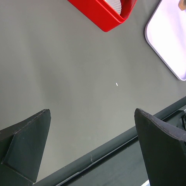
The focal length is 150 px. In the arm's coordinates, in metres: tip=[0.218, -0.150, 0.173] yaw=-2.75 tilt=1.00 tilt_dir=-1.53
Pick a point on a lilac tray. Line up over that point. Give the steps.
Lilac tray: pixel (176, 43)
Going straight down, the gripper lands at: (54, 106)
Offset right in the image: about 0.367 m
Offset up in the image: about 0.181 m
Image right, in the arm's axes = (cos(yaw), sin(yaw)) = (cos(-2.75), sin(-2.75)) = (-0.924, -0.382)
Image up, in the arm's axes = (-sin(yaw), cos(yaw)) = (0.382, -0.924)
Move = offset right * image right + offset up * image up = 0.367 * (-0.924, -0.382) + 0.181 * (0.382, -0.924) = (-0.270, -0.307) m
Target = tip + move = (0.218, -0.150) + (-0.270, -0.307) = (-0.052, -0.457) m
Distance to move = sqrt((-0.270)^2 + (-0.307)^2) = 0.409 m
Lined up to begin with (within 0.02 m)? 0.409 >= 0.02, so no
